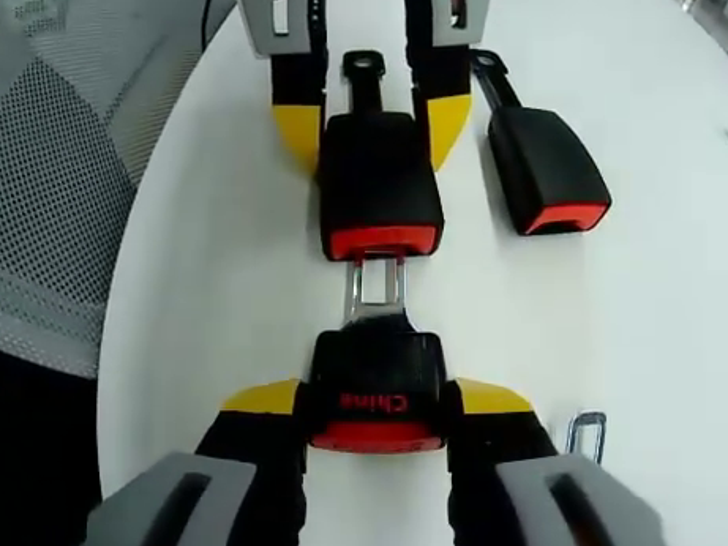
Which is closest to the camera between the spot at pixel [556, 33] and the spot at pixel [566, 267]? Format: JSON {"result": "spot at pixel [566, 267]"}
I'm wondering how far the spot at pixel [592, 81] is from the spot at pixel [188, 194]. In inches, please. Format: JSON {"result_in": 13.3}
Measure the straight-line distance from the spot at pixel [566, 267] to the spot at pixel [591, 82]. In inches, please. Format: JSON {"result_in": 8.0}
the depth at the spot at pixel [635, 302]? In inches, please. Format: JSON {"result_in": 5.8}
Which has the larger depth value, the spot at pixel [188, 194] or the spot at pixel [592, 81]? Format: JSON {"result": "spot at pixel [592, 81]"}
